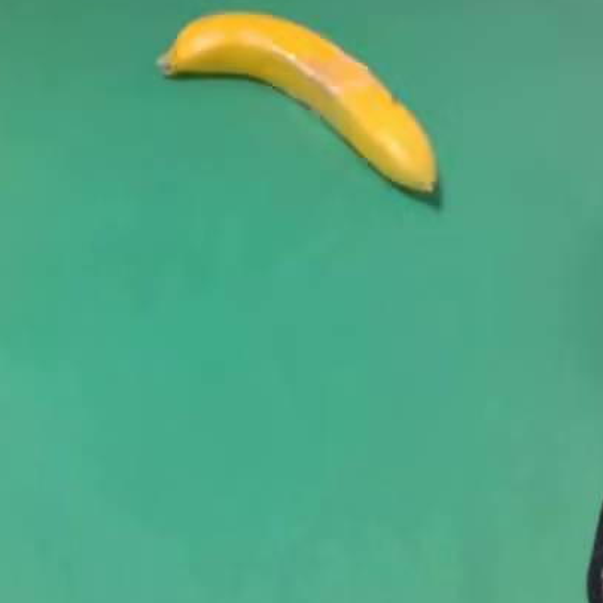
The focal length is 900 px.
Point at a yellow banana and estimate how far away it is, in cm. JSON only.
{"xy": [310, 88], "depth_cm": 54.7}
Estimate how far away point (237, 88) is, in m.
0.563
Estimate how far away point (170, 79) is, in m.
0.563
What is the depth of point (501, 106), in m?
0.566
